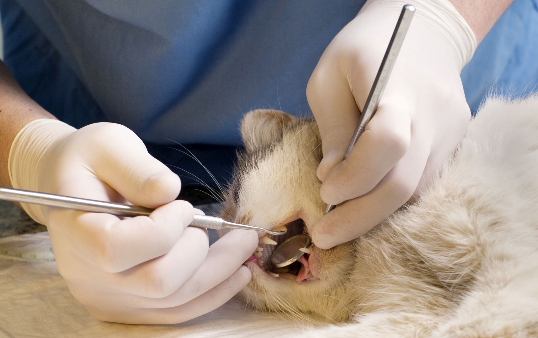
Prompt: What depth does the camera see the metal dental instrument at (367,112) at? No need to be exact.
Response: 26 cm

